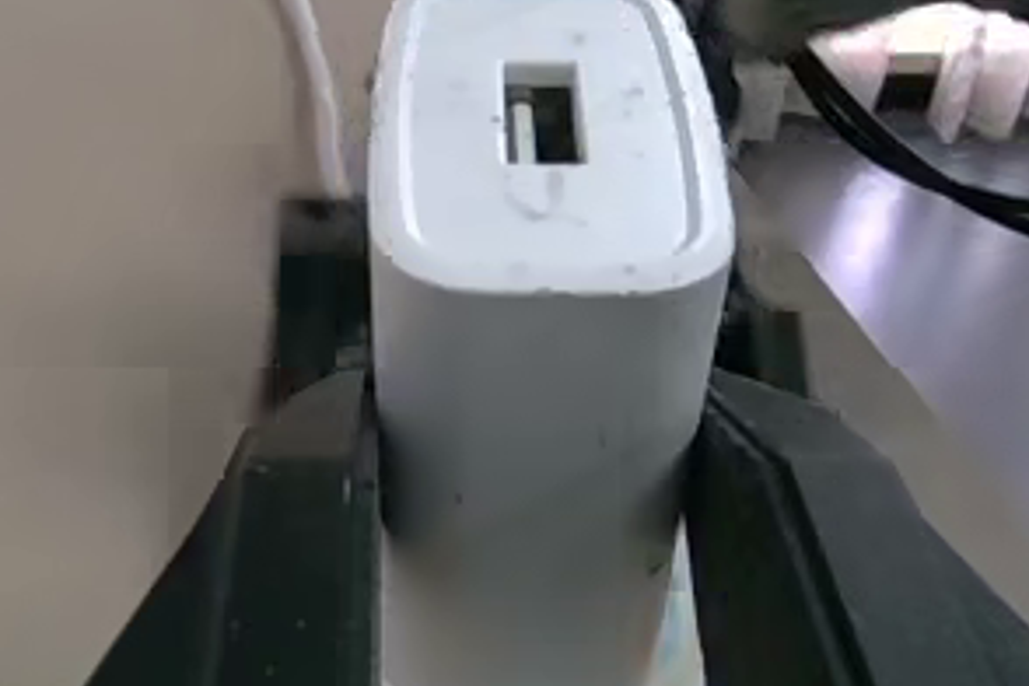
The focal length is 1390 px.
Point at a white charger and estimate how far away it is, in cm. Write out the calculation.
Position in the image: (551, 215)
Edge pixels: (376, 341), (712, 341)
Size in pixels = 712 - 376 = 336 px
Physical size ≈ 2.1 cm
Depth = focal length · physical size / size in pixels = 1390 · 2.1 / 336 = 8.7 cm
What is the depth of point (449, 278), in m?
0.083
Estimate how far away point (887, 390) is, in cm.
27.6
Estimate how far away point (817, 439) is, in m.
0.087
